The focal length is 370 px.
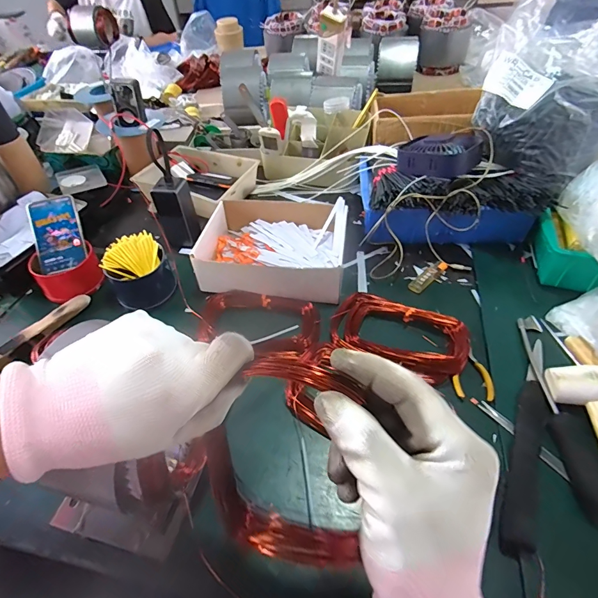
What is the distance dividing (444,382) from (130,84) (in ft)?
2.75

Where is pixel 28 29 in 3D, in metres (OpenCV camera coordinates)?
(-1.517, -1.510, 1.913)

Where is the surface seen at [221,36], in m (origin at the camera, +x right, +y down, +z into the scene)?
(-0.323, -1.094, 1.463)

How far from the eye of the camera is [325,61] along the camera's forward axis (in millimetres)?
893

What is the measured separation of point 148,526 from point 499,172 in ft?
2.27

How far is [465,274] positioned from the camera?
0.64 m

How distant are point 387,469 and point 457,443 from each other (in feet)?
0.12

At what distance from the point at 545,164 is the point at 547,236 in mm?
122

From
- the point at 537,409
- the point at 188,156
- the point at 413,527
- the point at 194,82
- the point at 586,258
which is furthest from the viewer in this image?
the point at 194,82

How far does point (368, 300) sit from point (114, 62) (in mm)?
1411

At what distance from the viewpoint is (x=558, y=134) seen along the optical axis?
1.903 ft

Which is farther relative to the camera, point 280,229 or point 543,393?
point 280,229

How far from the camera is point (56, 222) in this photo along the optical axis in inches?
24.78

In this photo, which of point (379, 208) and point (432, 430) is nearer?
point (432, 430)

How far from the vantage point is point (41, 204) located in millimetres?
626

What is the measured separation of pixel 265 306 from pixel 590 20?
653mm

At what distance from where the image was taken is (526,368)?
0.51 meters

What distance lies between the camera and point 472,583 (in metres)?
0.18

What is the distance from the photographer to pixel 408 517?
17.5cm

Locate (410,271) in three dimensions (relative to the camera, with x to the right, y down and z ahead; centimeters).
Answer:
(19.3, -4.9, 64.9)

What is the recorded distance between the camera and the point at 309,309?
0.57 m

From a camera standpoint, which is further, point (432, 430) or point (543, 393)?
point (543, 393)

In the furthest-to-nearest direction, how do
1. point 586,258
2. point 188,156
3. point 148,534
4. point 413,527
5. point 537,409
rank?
point 188,156 > point 586,258 > point 537,409 > point 148,534 > point 413,527
